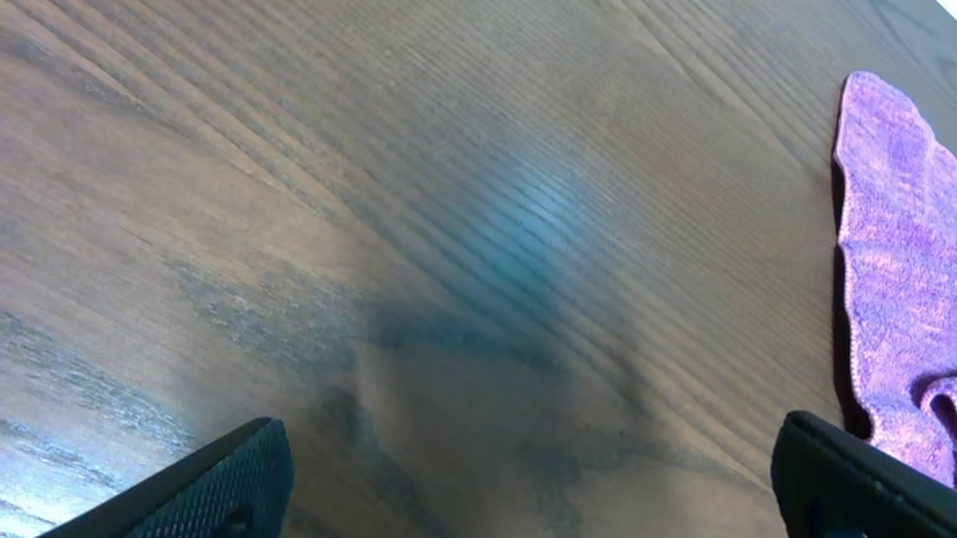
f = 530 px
Would you say the cloth near column 925, row 277 is less than 700mm from the gripper's fingertips? Return a boolean. Answer: True
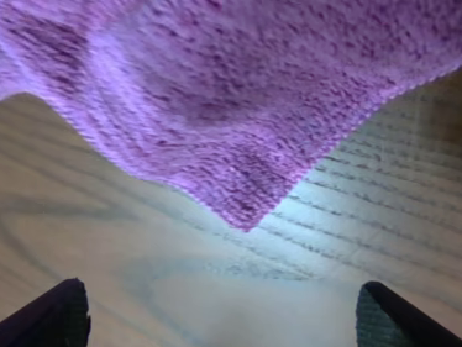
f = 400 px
Would you say the fabric near column 245, row 178 is less than 90mm from the gripper's fingertips? Return a boolean. Answer: True
